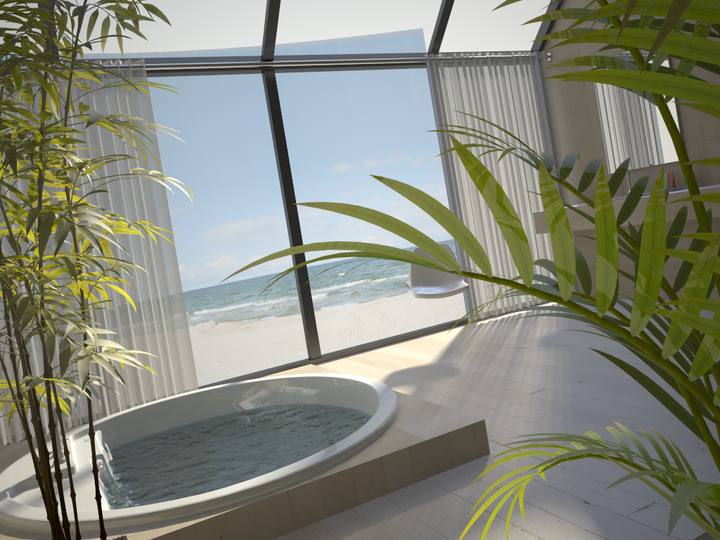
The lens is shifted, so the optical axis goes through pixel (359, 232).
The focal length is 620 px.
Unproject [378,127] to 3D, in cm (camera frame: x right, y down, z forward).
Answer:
(46, -258, 1529)

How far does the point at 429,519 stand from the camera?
1.82 m

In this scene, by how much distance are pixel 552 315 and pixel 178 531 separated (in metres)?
1.46

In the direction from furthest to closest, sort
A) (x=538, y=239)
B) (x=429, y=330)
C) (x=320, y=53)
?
(x=320, y=53)
(x=538, y=239)
(x=429, y=330)

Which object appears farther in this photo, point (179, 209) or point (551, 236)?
point (179, 209)

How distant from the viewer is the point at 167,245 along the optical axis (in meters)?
3.81

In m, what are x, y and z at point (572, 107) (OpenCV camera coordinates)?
(1.76, -1.04, 5.16)

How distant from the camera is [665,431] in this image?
7.14 feet

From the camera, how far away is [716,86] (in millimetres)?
475

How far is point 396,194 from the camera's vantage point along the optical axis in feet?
50.3

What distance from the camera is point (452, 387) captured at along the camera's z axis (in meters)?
3.17

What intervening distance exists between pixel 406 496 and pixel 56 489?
4.04 feet

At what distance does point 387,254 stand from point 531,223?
4.78 meters

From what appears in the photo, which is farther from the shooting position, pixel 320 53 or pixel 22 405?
pixel 320 53

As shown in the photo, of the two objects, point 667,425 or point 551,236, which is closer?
point 551,236

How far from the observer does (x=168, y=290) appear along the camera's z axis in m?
3.75

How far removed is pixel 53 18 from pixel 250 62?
3.03 m

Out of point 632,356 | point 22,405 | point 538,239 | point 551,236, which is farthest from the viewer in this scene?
point 538,239

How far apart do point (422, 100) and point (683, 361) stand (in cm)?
1508

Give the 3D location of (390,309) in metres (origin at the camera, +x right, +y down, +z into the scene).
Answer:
(0.75, 1.89, 15.24)

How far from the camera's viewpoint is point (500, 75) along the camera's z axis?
506 centimetres

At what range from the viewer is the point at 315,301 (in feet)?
48.8

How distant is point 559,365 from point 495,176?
208 centimetres
